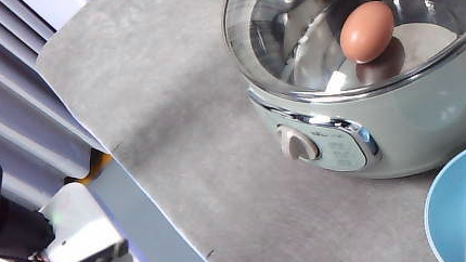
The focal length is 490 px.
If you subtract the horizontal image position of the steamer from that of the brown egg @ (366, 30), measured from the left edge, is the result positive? no
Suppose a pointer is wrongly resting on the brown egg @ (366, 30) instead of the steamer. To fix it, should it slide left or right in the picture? right
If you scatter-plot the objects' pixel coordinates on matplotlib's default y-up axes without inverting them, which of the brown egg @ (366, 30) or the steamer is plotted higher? the steamer
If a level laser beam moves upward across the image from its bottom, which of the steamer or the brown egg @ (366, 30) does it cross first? the steamer
